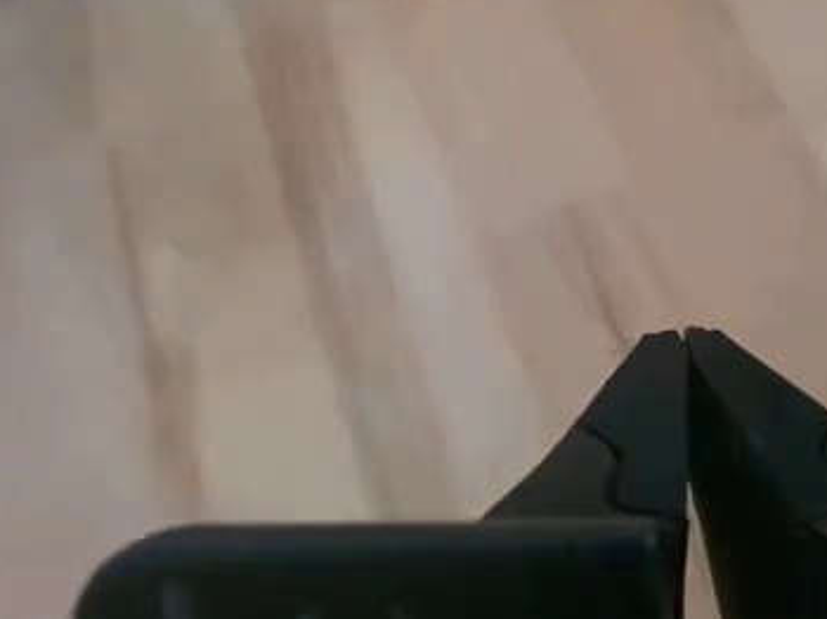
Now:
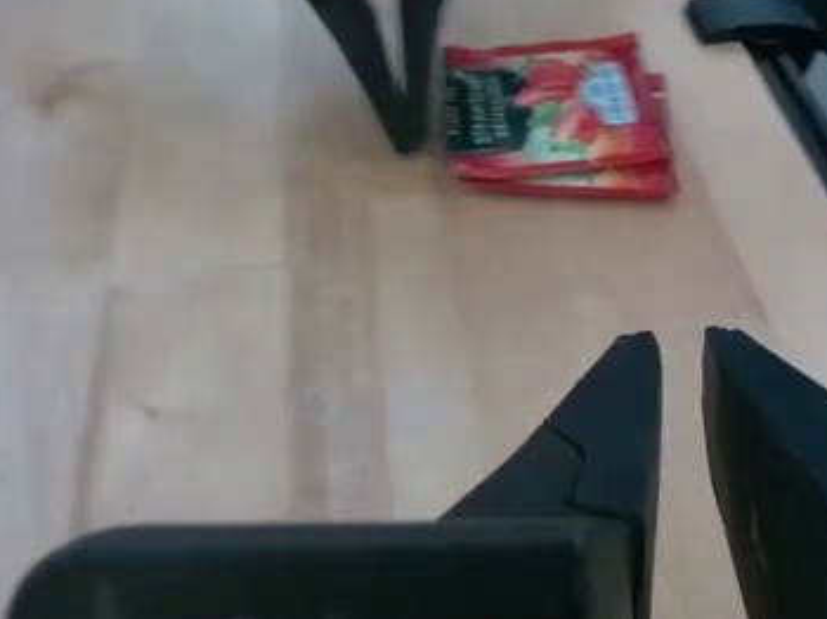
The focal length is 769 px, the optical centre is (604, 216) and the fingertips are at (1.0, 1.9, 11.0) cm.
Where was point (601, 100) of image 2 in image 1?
out of view
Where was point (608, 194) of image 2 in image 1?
out of view
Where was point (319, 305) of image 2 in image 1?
[293, 122]
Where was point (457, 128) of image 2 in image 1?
out of view
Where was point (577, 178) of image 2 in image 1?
out of view
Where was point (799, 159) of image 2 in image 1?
out of view
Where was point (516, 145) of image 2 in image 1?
out of view
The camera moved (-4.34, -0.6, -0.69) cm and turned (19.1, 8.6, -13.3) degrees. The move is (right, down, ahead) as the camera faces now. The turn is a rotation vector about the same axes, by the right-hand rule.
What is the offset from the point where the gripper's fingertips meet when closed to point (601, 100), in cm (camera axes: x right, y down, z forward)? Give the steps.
Match in image 1: out of view, so can't triangulate
Estimated depth ≈ 27.1 cm
Right of the camera = (x - centre x) × depth / focal length = (601 - 604) × 27.1 / 769 = -0.1 cm
Down from the camera = (y - centre y) × depth / focal length = (100 - 216) × 27.1 / 769 = -4.1 cm
Offset = (right, down, depth) - fingertips = (-0.1, -4.1, 27.1) - (1.0, 1.9, 11.0) = (-1.1, -6.0, 16.1) cm
Is that point where the fingertips would close? no
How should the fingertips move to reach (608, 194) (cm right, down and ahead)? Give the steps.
Match in image 1: out of view, so can't triangulate
Estimated depth ≈ 25.9 cm
Right of the camera = (x - centre x) × depth / focal length = (608 - 604) × 25.9 / 769 = 0.1 cm
Down from the camera = (y - centre y) × depth / focal length = (194 - 216) × 25.9 / 769 = -0.7 cm
Offset = (right, down, depth) - fingertips = (0.1, -0.7, 25.9) - (1.0, 1.9, 11.0) = (-0.9, -2.6, 14.9) cm
Is that point where the fingertips would close? no
